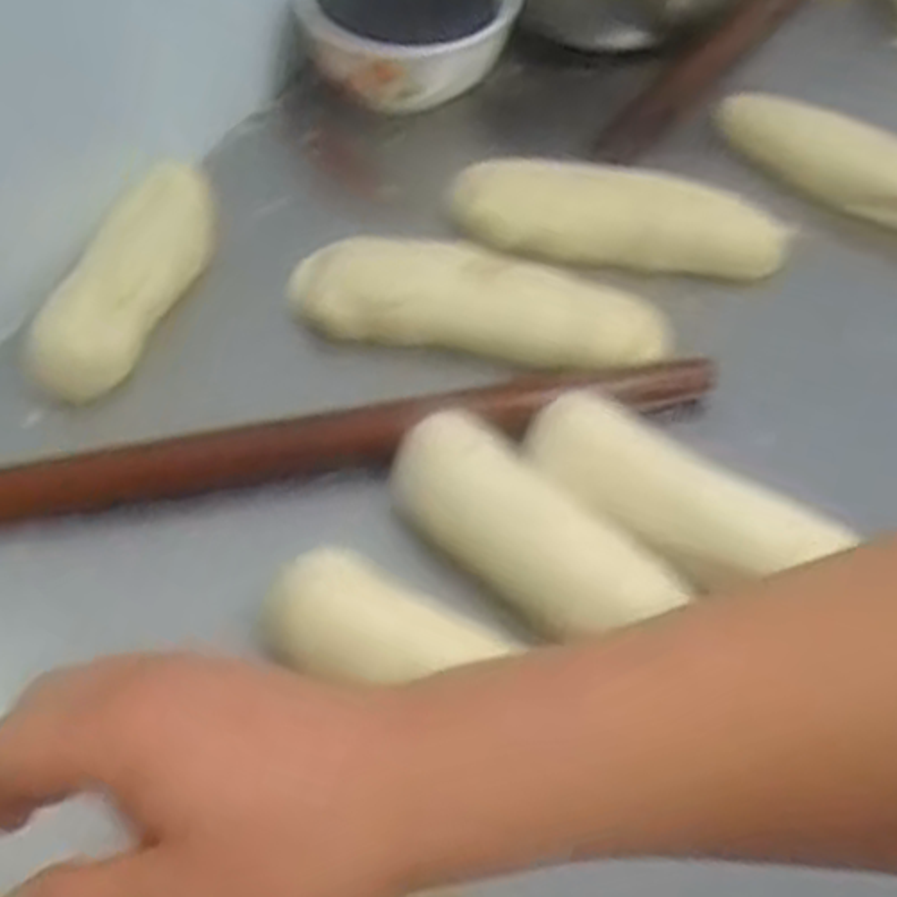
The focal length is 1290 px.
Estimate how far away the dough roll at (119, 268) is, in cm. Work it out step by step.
Endpoints: (204, 173), (45, 394)
Actual size ≈ 12.8 cm
Size in pixels = sqrt((204 - 45)^2 + (394 - 173)^2) = 272 px
Distance from the camera = focal length * actual size / size in pixels = 1290 * 12.8 / 272 = 60.7 cm
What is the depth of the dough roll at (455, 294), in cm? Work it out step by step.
Endpoints: (288, 277), (669, 325)
Actual size ≈ 17.7 cm
Size in pixels = sqrt((669 - 288)^2 + (325 - 277)^2) = 384 px
Distance from the camera = focal length * actual size / size in pixels = 1290 * 17.7 / 384 = 59.5 cm
